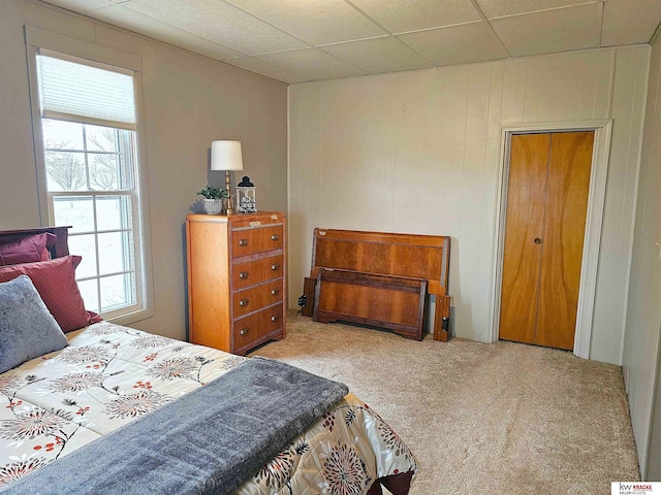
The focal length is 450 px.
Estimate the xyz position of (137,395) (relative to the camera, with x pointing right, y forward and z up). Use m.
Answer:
(-0.72, 1.67, -0.56)

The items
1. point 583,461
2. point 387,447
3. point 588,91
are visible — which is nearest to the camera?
point 387,447

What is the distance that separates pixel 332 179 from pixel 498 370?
8.00 ft

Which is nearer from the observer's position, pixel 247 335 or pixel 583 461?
pixel 583 461

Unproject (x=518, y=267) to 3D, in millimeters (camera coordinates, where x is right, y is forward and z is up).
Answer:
(1683, 3975, -180)

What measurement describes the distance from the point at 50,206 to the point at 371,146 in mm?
2821

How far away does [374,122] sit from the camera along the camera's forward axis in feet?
14.4

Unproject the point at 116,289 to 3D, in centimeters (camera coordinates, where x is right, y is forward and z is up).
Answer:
(-156, 325, -31)

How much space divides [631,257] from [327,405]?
2958 mm

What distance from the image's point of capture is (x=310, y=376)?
1766mm

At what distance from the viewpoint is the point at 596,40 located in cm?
321

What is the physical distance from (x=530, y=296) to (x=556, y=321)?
0.29m

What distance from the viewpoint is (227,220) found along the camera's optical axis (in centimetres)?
333

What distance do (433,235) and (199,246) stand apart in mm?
2125

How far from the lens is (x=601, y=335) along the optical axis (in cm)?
360

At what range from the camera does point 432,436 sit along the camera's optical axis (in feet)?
8.24

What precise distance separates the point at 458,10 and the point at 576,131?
1612mm

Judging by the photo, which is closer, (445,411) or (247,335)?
(445,411)

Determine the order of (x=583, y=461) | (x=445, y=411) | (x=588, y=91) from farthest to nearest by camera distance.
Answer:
1. (x=588, y=91)
2. (x=445, y=411)
3. (x=583, y=461)

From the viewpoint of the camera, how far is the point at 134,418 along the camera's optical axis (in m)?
1.51

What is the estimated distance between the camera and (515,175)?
3.90 metres

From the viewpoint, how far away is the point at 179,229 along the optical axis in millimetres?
3590

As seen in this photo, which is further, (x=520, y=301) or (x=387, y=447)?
(x=520, y=301)
